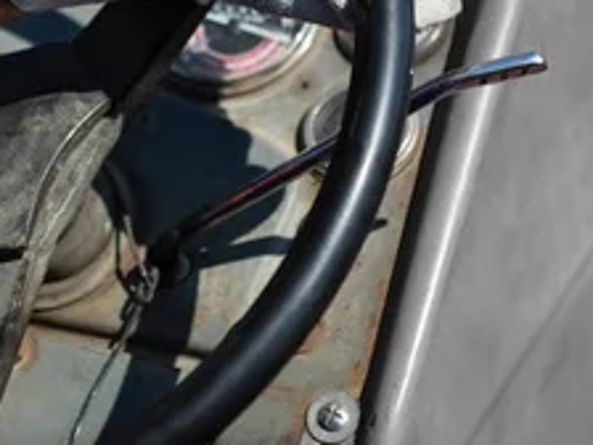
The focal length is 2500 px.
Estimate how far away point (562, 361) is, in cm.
127.0
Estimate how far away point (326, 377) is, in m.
1.186
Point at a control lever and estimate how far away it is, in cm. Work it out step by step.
Pixel: (321, 152)
Opposite edges: (146, 258), (538, 51)
Apparent span = √((538 − 146)² + (258 − 51)²) = 443 px
True span ≈ 21.3 cm
Depth = focal length × true span / apparent span = 2500 × 21.3 / 443 = 120.2 cm
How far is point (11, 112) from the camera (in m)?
1.184
